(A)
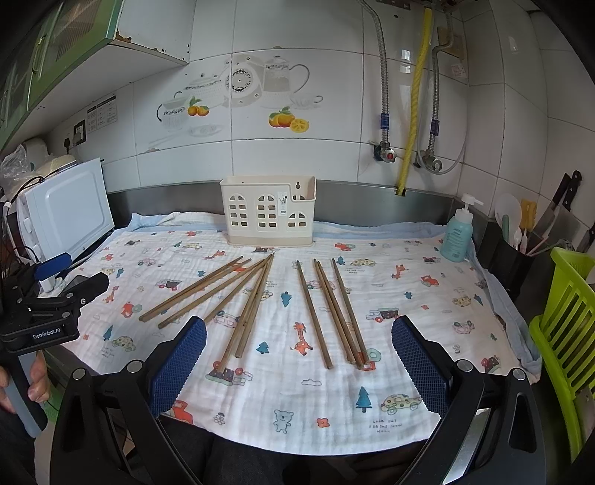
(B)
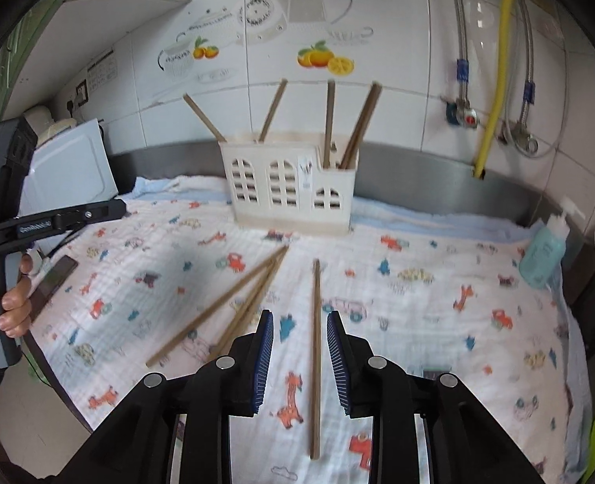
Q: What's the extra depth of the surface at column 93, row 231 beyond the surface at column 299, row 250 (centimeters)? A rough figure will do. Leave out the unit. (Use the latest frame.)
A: 8
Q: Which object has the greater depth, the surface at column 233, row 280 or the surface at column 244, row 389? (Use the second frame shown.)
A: surface at column 233, row 280
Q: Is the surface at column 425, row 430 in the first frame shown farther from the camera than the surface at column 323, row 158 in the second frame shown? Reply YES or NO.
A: NO
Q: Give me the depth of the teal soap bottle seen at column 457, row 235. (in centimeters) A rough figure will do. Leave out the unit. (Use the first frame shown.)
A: 43
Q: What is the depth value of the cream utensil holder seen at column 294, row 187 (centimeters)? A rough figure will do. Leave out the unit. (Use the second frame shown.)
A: 32
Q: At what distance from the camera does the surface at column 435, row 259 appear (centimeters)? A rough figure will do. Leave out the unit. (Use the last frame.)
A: 31
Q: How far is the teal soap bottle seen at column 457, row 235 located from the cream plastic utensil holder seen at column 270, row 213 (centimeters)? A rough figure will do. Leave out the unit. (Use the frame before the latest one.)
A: 43
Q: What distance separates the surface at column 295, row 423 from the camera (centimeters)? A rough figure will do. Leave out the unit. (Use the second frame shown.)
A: 16
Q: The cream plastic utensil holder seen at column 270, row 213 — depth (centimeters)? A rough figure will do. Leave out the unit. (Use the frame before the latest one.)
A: 46
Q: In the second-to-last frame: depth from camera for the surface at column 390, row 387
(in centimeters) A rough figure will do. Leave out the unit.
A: 22
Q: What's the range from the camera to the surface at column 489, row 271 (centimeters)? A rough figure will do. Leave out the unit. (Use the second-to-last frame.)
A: 40
